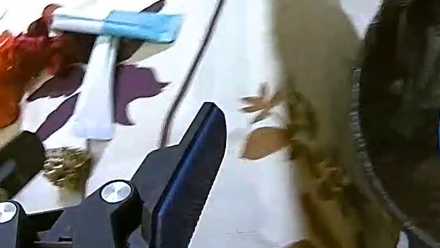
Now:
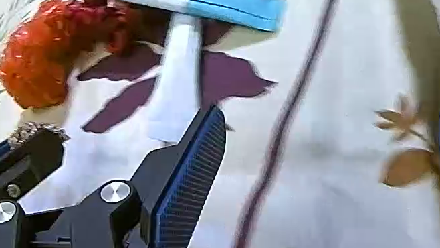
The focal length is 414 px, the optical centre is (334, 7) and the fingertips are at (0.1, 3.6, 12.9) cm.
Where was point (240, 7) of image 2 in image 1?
[145, 24]
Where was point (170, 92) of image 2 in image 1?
[89, 102]
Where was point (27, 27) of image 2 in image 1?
out of view
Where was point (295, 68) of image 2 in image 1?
[184, 69]
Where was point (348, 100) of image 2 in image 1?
[219, 91]
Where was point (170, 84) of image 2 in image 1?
[90, 94]
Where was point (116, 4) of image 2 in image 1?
[54, 33]
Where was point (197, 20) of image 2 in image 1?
[114, 39]
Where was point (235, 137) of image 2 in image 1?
[135, 130]
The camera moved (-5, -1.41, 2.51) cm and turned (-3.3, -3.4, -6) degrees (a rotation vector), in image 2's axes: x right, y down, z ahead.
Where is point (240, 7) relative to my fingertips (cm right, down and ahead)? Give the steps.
Same point in image 1: (145, 24)
Lens distortion: too large to triangulate
Depth ≈ 20.8 cm
Right of the camera = (x - centre x) * depth / focal length = (240 - 334) * 20.8 / 414 = -4.7 cm
Down from the camera = (y - centre y) * depth / focal length = (7 - 7) * 20.8 / 414 = 0.0 cm
Offset = (right, down, depth) - fingertips = (-4.7, 0.0, 20.8) - (0.1, 3.6, 12.9) = (-4.8, -3.6, 7.9) cm
If I closed now, would that point be between the fingertips? no
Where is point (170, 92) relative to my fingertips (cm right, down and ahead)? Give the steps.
Same point in image 1: (89, 102)
Lens distortion: too large to triangulate
Depth ≈ 17.6 cm
Right of the camera ≈ -7.5 cm
Down from the camera ≈ 3.9 cm
Offset = (right, down, depth) - fingertips = (-7.5, 3.9, 17.6) - (0.1, 3.6, 12.9) = (-7.6, 0.3, 4.7) cm
If I closed now, would that point be between the fingertips? no
